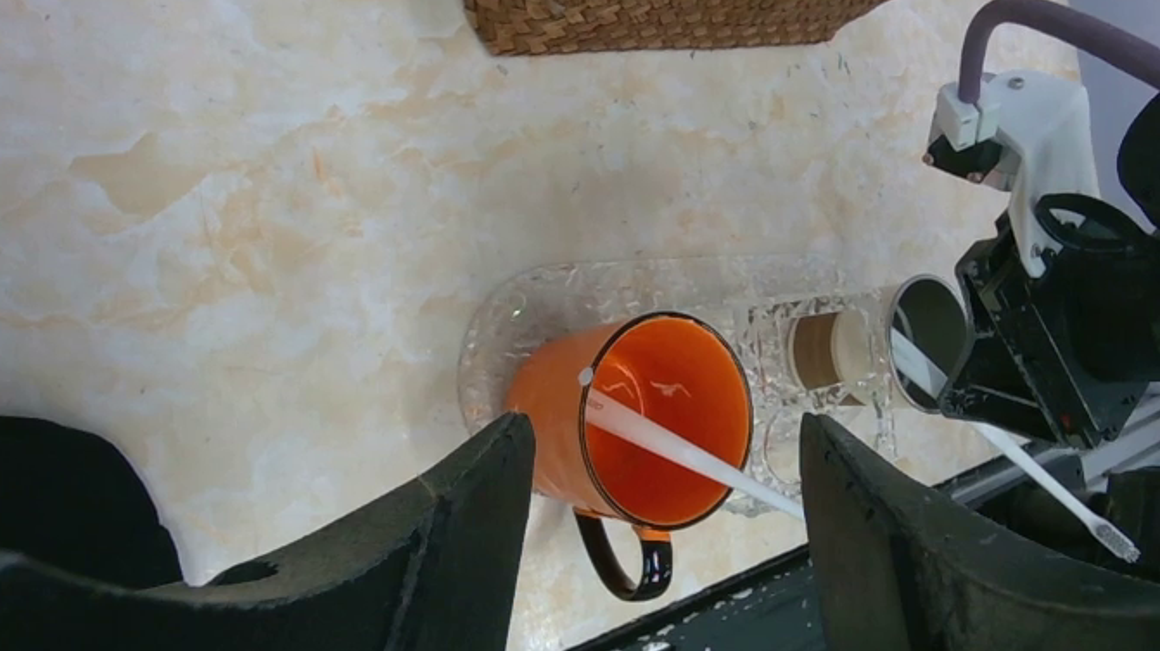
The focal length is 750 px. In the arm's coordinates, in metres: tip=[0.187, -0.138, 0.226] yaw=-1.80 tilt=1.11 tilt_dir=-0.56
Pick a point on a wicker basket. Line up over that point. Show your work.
Wicker basket: pixel (552, 9)
Spot straight below the gripper: (394, 435)
Error right in the image ≈ 0.039 m
Error up in the image ≈ 0.182 m
Image right, in the arm's axes = (cos(yaw), sin(yaw)) = (cos(-1.80), sin(-1.80)) = (-0.227, -0.974)
Image up, in the arm's axes = (-sin(yaw), cos(yaw)) = (0.974, -0.227)
Move = error right * image right + error up * image up = 0.039 * (-0.227, -0.974) + 0.182 * (0.974, -0.227) = (0.168, -0.079) m
New position = tip + move = (0.187, -0.138) + (0.168, -0.079) = (0.355, -0.217) m
Distance to move = sqrt(0.168^2 + (-0.079)^2) = 0.186 m
Already lined up (within 0.02 m)? 0.186 >= 0.02, so no
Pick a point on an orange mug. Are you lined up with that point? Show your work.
Orange mug: pixel (664, 366)
Spot straight below the gripper: (394, 435)
Error right in the image ≈ 0.107 m
Error up in the image ≈ 0.032 m
Image right, in the arm's axes = (cos(yaw), sin(yaw)) = (cos(-1.80), sin(-1.80)) = (-0.227, -0.974)
Image up, in the arm's axes = (-sin(yaw), cos(yaw)) = (0.974, -0.227)
Move = error right * image right + error up * image up = 0.107 * (-0.227, -0.974) + 0.032 * (0.974, -0.227) = (0.007, -0.111) m
New position = tip + move = (0.187, -0.138) + (0.007, -0.111) = (0.194, -0.249) m
Distance to move = sqrt(0.007^2 + (-0.111)^2) = 0.111 m
Lined up (within 0.02 m)? 0.111 >= 0.02, so no
